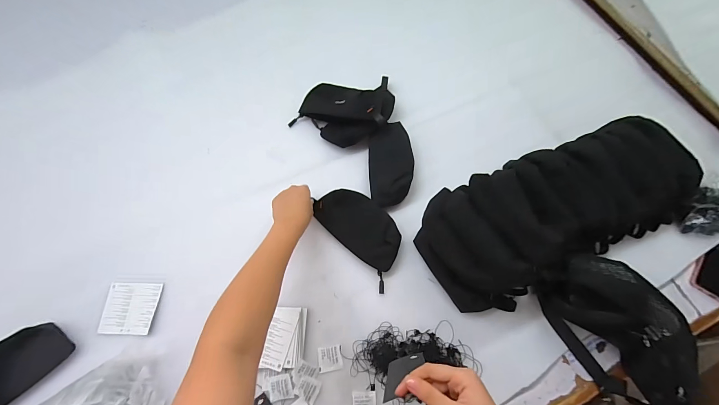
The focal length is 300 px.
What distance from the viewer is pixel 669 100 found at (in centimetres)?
67.9

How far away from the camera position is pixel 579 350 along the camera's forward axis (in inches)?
20.85

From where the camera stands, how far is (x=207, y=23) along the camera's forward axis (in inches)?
34.40

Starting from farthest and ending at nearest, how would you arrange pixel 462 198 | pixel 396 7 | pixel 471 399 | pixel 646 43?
1. pixel 396 7
2. pixel 646 43
3. pixel 462 198
4. pixel 471 399

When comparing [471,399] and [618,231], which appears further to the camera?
[618,231]

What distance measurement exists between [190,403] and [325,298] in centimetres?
33.4

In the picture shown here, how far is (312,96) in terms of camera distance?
70.0 centimetres

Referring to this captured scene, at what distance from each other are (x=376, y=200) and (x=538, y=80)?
56.4 cm

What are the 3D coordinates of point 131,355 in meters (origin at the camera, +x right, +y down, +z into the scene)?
(-0.385, 0.258, 0.515)

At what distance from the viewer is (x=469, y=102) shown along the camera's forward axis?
0.857 m

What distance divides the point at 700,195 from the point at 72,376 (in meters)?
1.189

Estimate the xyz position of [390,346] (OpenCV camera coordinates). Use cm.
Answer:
(5.4, 25.3, 53.4)

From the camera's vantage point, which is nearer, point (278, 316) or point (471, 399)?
point (471, 399)

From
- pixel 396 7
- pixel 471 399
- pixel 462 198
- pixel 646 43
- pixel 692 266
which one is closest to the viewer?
pixel 471 399

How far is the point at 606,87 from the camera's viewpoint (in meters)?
0.733

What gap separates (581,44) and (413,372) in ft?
2.910

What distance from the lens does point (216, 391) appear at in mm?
260

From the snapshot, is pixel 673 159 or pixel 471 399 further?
pixel 673 159

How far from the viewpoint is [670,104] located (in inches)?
26.52

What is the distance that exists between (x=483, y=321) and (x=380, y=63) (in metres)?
0.713

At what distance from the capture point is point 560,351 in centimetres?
53.7

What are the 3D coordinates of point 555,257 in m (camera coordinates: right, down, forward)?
(0.313, 0.088, 0.486)

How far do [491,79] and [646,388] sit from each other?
0.730 metres
